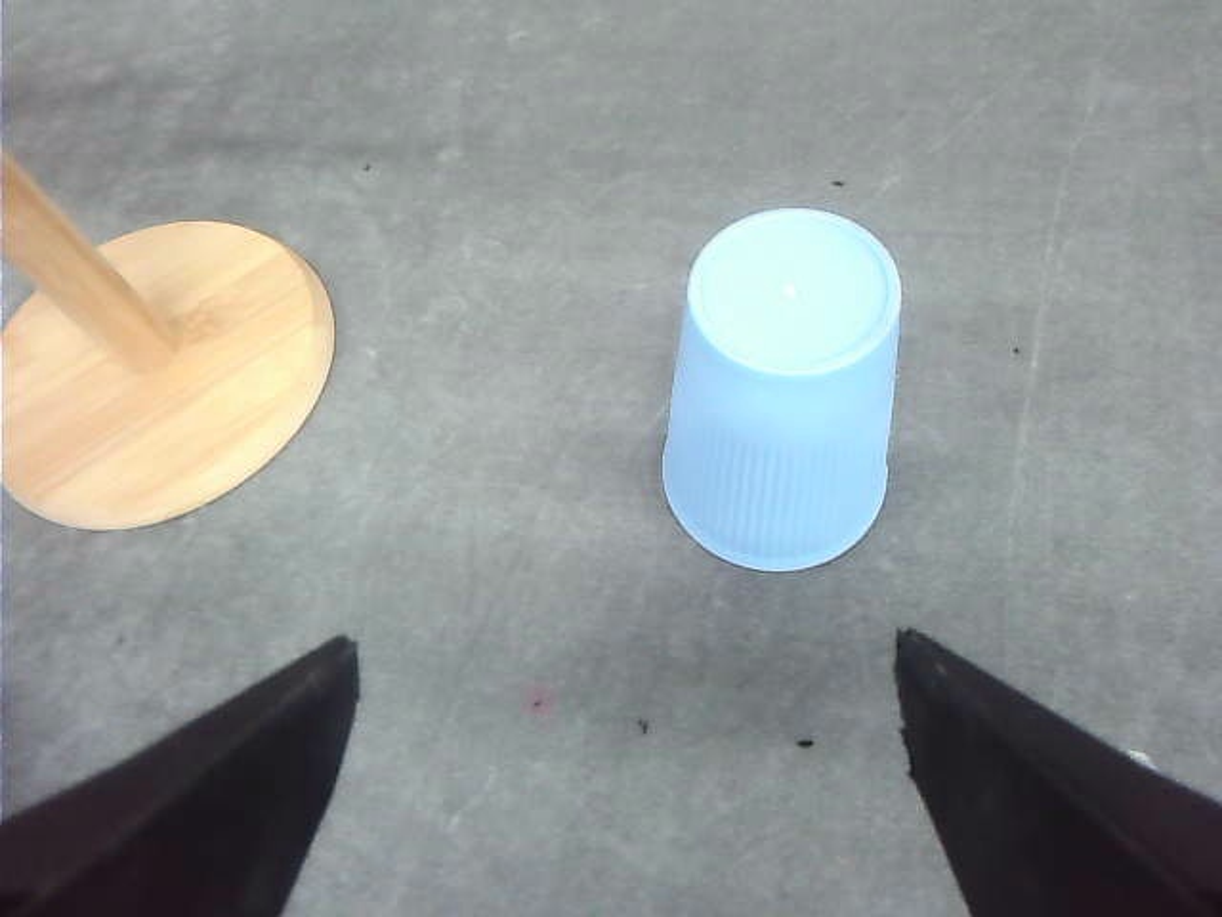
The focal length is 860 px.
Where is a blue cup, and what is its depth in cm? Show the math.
Location: (774, 457)
Edge pixels: (674, 381), (891, 398)
Apparent size = √((891 - 674)² + (398 - 381)²) = 218 px
Actual size ≈ 6.3 cm
Depth = focal length × actual size / apparent size = 860 × 6.3 / 218 = 24.9 cm
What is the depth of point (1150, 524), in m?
0.30
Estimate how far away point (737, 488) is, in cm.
27.1
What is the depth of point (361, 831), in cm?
28.0
